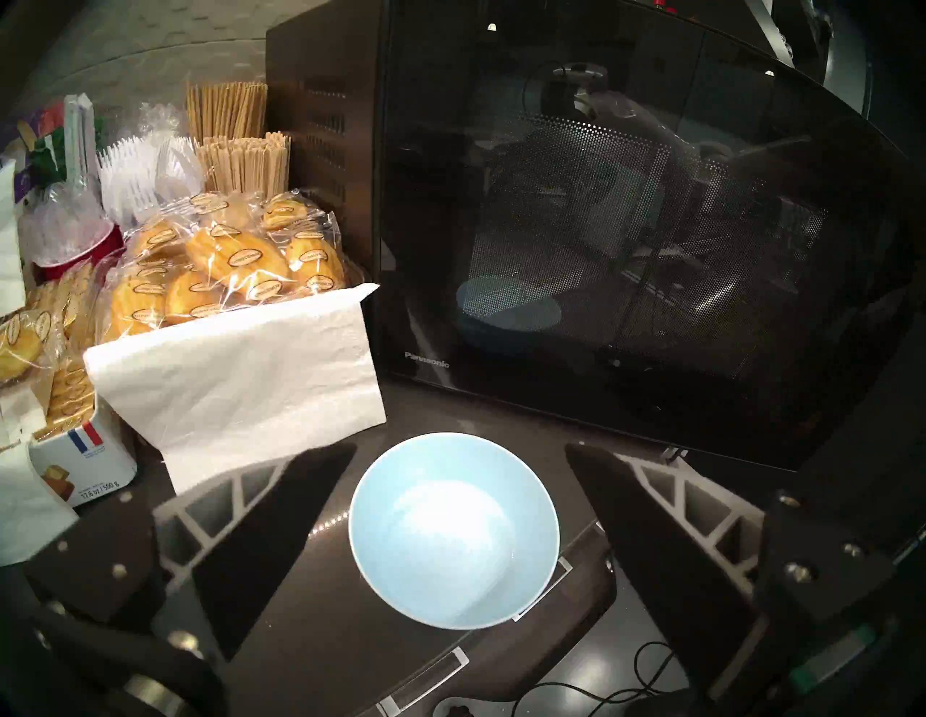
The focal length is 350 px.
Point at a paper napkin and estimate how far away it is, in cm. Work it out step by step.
Location: (240, 381)
Endpoints: (127, 422), (372, 359)
Apparent size = √((372 − 127)² + (422 − 359)²) = 253 px
Actual size ≈ 16.3 cm
Distance = focal length × actual size ÷ apparent size = 350 × 16.3 ÷ 253 = 22.5 cm
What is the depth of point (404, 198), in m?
0.235
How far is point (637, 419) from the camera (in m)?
0.340
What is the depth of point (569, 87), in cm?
20.2
